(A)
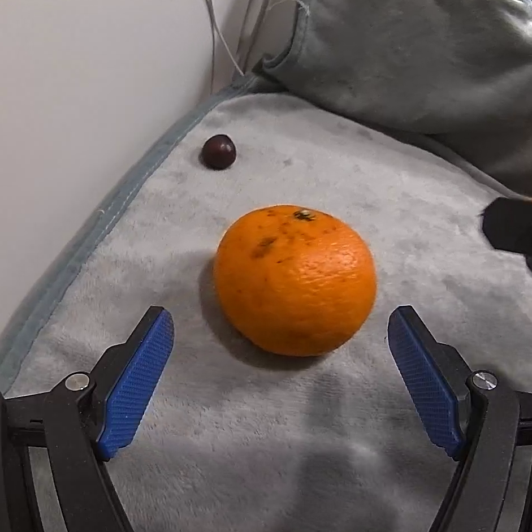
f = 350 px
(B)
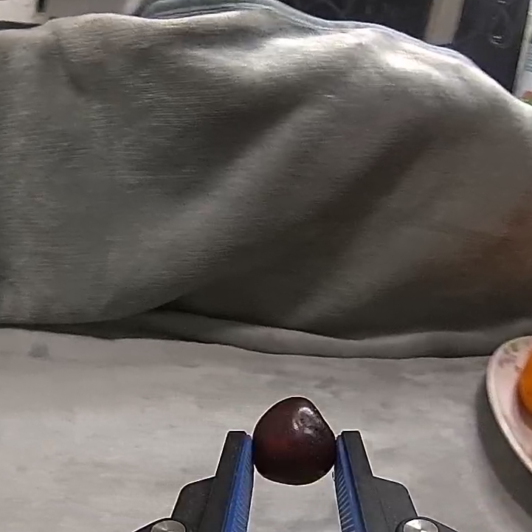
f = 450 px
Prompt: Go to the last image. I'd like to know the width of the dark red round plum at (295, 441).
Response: approx. 0.022 m

